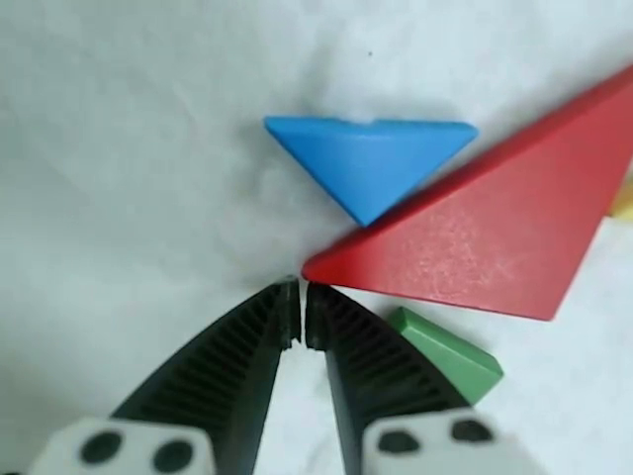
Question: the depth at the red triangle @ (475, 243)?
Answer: 111 millimetres

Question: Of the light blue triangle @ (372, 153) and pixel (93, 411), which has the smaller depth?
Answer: the light blue triangle @ (372, 153)

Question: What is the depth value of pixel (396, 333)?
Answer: 105 millimetres

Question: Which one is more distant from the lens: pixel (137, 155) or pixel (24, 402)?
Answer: pixel (24, 402)

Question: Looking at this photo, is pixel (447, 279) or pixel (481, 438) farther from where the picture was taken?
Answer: pixel (447, 279)

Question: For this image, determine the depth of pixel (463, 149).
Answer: 110 millimetres

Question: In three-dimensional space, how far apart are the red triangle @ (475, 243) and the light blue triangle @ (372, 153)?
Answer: 35 millimetres

